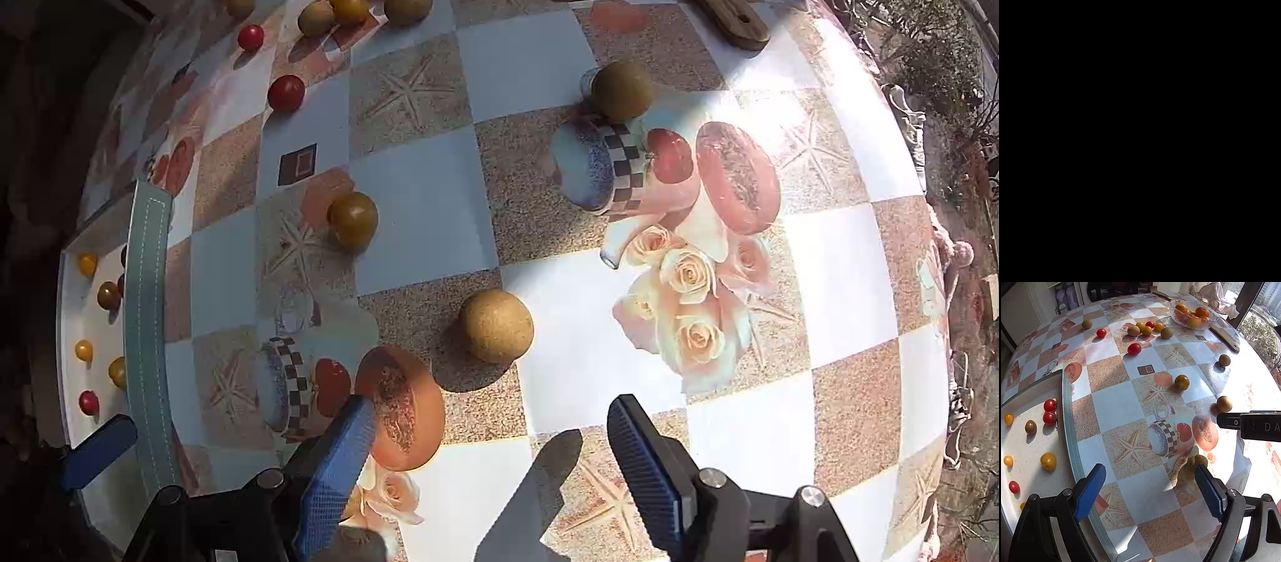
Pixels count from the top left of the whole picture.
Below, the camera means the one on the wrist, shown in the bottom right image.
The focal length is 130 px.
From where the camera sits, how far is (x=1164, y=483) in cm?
15.3

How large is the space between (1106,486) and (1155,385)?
159 millimetres

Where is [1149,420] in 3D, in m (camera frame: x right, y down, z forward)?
(0.012, -0.003, 0.180)

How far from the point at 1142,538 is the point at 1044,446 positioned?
7.65 inches

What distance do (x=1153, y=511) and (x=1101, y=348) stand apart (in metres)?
0.29

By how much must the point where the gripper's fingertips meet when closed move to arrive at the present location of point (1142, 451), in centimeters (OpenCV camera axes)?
(-0.6, -0.4, 3.9)

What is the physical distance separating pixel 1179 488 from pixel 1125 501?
2.78 inches

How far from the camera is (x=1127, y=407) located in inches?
7.31

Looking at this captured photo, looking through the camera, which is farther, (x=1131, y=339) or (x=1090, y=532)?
(x=1131, y=339)

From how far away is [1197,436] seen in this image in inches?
6.79

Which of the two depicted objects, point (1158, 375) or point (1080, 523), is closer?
point (1080, 523)

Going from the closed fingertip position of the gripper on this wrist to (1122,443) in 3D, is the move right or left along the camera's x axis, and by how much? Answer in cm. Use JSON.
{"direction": "left", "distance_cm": 3.3}

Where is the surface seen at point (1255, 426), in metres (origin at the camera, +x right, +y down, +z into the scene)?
(0.087, 0.002, 0.074)

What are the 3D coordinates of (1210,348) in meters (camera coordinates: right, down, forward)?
(0.150, -0.165, 0.233)

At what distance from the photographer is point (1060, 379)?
0.603 feet

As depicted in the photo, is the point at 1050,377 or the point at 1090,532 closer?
the point at 1090,532

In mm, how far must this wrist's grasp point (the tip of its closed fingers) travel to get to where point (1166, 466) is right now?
43

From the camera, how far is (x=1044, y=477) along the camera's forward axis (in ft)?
0.48

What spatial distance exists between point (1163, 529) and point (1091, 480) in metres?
0.13

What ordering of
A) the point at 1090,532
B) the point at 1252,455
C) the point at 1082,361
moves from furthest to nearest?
the point at 1082,361, the point at 1252,455, the point at 1090,532

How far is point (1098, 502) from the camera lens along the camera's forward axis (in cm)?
14.5

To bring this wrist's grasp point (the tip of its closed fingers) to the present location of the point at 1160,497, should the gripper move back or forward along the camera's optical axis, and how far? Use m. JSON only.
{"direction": "forward", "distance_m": 0.019}

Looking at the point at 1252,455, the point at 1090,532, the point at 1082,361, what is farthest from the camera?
the point at 1082,361

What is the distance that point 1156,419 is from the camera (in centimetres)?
18.0

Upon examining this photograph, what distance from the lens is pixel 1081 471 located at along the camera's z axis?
147mm

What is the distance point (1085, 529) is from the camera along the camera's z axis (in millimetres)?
127

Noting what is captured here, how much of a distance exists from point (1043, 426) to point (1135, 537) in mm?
214
